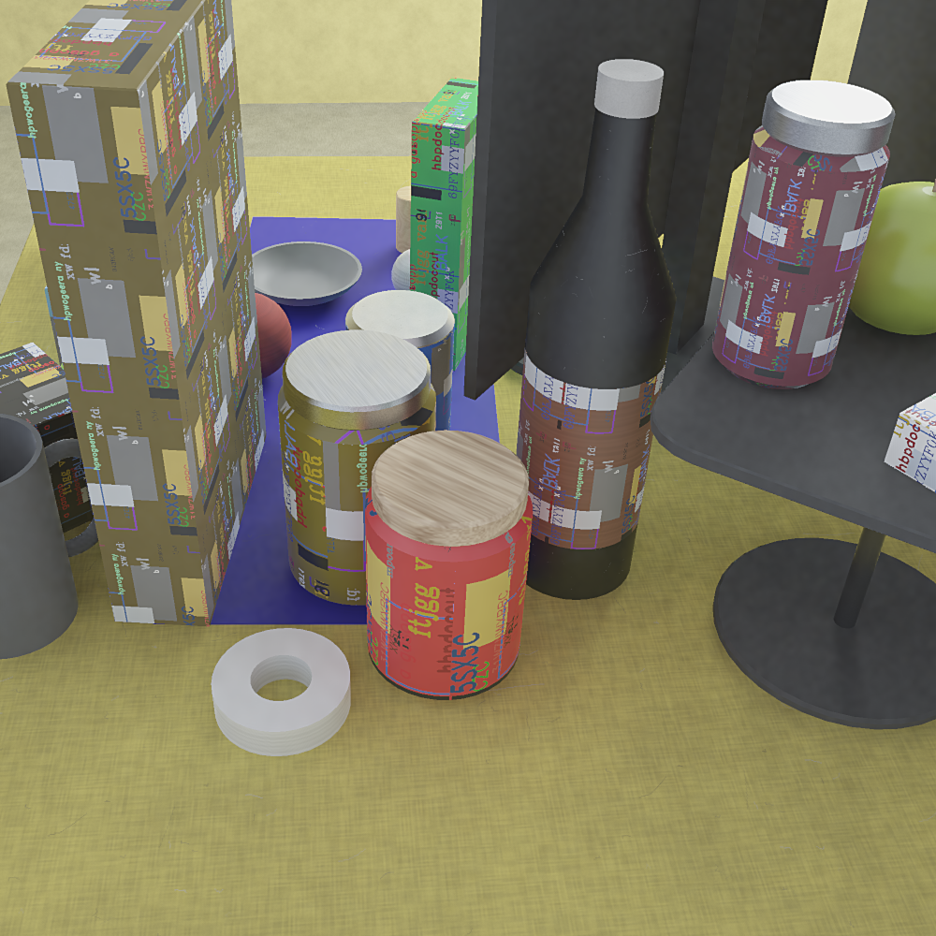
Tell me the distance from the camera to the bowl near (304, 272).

Approx. 98.3 centimeters

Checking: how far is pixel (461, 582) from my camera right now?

Approx. 56.6 centimeters

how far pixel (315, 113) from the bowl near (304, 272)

Approx. 271.2 centimeters

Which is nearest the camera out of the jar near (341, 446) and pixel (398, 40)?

The jar near (341, 446)

